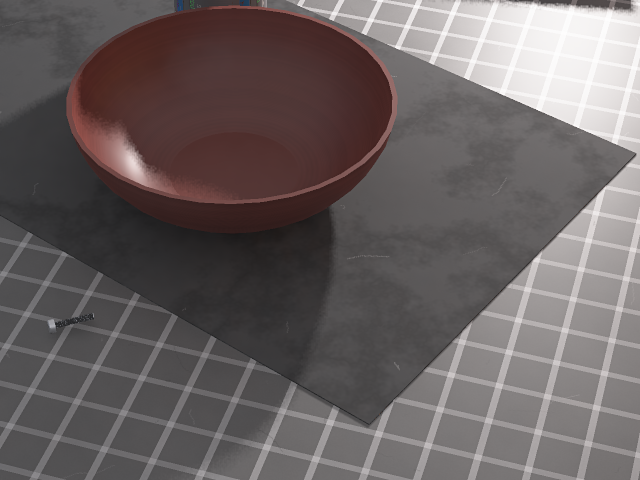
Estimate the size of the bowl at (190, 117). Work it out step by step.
Real size ≈ 18.6 cm
Endpoints: (67, 111), (391, 127)
Size in the image = sqrt((391 - 67)^2 + (127 - 111)^2) = 324 px
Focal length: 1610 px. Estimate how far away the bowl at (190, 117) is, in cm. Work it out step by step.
Depth = focal length * real size / size in the image = 1610 * 18.6 / 324 = 92.4 cm
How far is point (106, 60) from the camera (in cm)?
97.6
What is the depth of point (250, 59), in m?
1.02
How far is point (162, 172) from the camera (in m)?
0.97
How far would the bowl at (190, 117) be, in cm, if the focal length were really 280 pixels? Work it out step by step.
Depth = focal length * real size / size in the image = 280 * 18.6 / 324 = 16.1 cm
